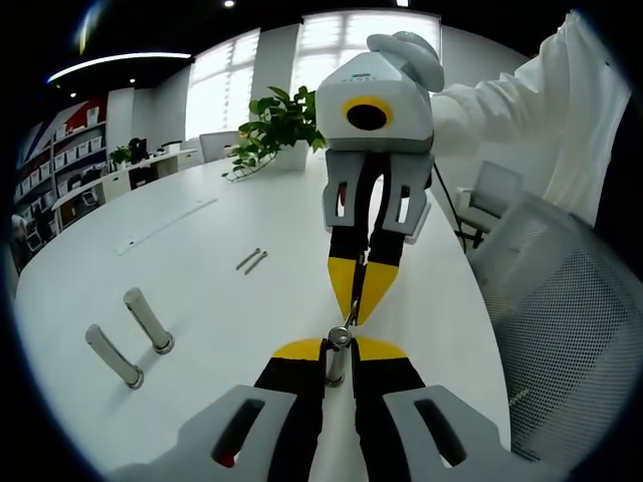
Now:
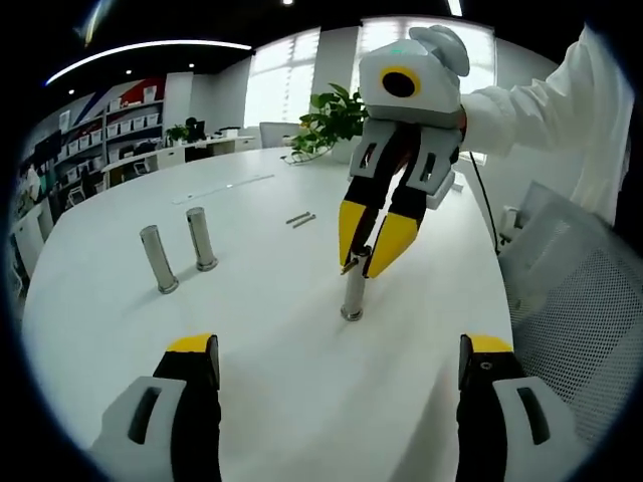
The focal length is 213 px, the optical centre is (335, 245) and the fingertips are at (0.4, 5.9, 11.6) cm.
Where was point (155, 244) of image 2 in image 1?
[103, 344]
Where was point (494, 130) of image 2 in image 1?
[462, 135]
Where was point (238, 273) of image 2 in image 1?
[197, 349]
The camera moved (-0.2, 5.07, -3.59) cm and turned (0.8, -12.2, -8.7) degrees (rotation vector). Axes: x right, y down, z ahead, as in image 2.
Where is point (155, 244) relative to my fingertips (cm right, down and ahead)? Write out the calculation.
Same point in image 1: (103, 344)
Lens distortion: too large to triangulate
Depth by eye ~ 13.9 cm
Right of the camera ~ -15.9 cm
Down from the camera ~ -0.1 cm
From the fingertips = (right, down, depth) - fingertips = (-15.9, -0.1, 13.9) - (0.4, 5.9, 11.6) = (-16.3, -6.0, 2.3) cm
Between the fingers? no
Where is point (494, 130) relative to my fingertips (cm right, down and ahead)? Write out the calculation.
Same point in image 1: (462, 135)
Lens distortion: too large to triangulate
Depth by eye ~ 15.4 cm
Right of the camera ~ 17.1 cm
Down from the camera ~ -12.3 cm
From the fingertips = (right, down, depth) - fingertips = (17.1, -12.3, 15.4) - (0.4, 5.9, 11.6) = (16.7, -18.2, 3.8) cm
Between the fingers? no
